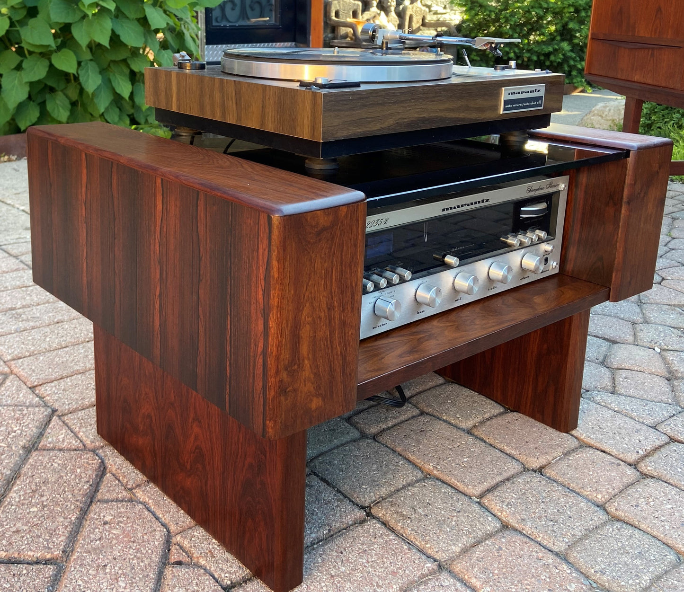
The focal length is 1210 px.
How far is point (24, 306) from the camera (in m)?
2.318
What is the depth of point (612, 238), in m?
1.704
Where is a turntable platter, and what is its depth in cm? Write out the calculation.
Location: (338, 64)
Endpoints: (221, 61), (453, 66)
Size in the image = √((453 − 221)² + (66 − 61)²) = 232 px
True size ≈ 28.5 cm
Distance = focal length × true size / size in the image = 1210 × 28.5 / 232 = 148.6 cm
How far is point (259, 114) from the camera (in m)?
1.435
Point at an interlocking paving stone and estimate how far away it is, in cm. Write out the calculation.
Location: (451, 455)
Endpoints: (387, 430), (510, 476)
Size in the image = √((510 − 387)² + (476 − 430)²) = 131 px
True size ≈ 19.5 cm
Distance = focal length × true size / size in the image = 1210 × 19.5 / 131 = 180.1 cm
